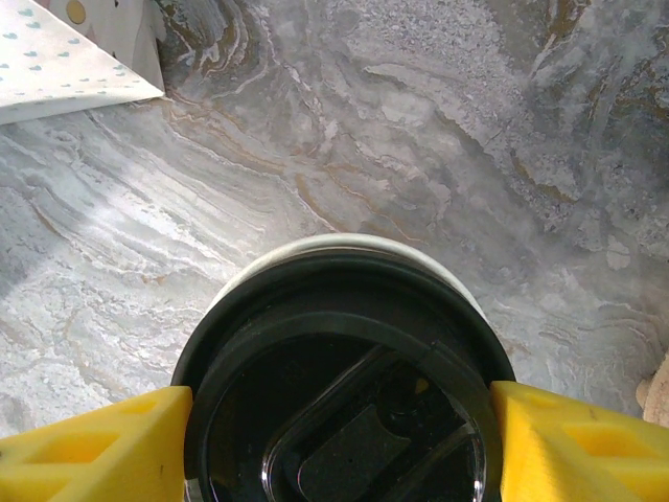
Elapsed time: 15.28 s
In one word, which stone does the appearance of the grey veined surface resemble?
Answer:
Marble
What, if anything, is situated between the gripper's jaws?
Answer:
A round, glossy black object resembling a lid is situated between the jaws.
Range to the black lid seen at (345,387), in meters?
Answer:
Somewhere near 0.089 m.
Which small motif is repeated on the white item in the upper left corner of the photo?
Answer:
Small bluish hearts
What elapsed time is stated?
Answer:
The stated elapsed time is 15.28 seconds.
